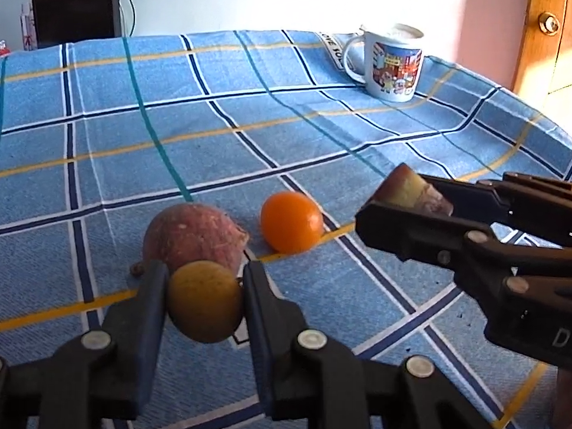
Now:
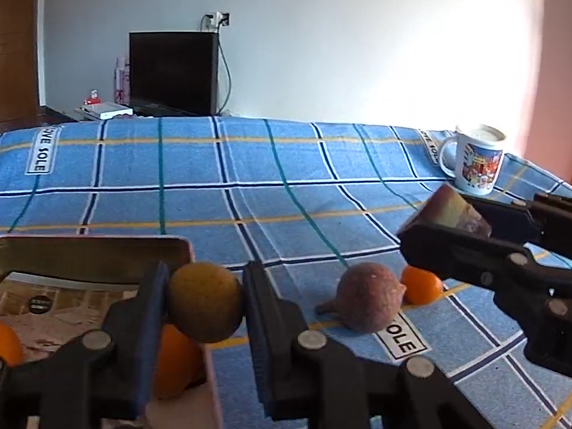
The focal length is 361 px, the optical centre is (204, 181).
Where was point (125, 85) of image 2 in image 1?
[32, 30]
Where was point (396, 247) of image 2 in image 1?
[270, 171]
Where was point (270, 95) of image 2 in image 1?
[176, 19]
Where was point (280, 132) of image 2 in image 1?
[140, 49]
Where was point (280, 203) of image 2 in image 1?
[129, 130]
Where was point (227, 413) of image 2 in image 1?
out of view
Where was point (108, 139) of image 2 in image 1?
out of view
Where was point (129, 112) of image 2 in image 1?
hidden
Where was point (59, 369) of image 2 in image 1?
on the gripper
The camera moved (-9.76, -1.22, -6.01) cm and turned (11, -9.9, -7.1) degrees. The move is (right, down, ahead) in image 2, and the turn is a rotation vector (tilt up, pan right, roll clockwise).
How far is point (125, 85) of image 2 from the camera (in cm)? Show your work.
Same point in image 1: (32, 30)
Lens distortion: too large to triangulate
Depth ≈ 238.5 cm
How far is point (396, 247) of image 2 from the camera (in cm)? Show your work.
Same point in image 1: (270, 171)
Lens distortion: too large to triangulate
Depth ≈ 32.2 cm
